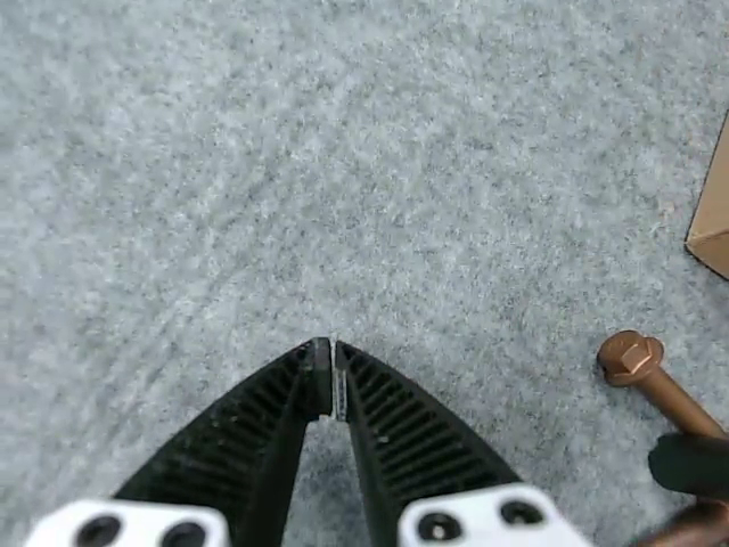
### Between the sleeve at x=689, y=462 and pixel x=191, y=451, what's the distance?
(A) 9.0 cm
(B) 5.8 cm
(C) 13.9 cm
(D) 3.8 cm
C

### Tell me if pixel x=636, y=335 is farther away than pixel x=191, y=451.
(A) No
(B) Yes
B

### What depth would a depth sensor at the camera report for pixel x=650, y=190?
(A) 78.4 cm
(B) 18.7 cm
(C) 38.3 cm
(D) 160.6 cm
B

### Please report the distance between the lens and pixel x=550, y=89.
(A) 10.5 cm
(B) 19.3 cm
B

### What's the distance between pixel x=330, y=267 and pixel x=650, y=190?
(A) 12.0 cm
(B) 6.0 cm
A

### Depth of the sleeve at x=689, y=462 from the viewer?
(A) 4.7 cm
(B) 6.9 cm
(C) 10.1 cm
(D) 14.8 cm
D

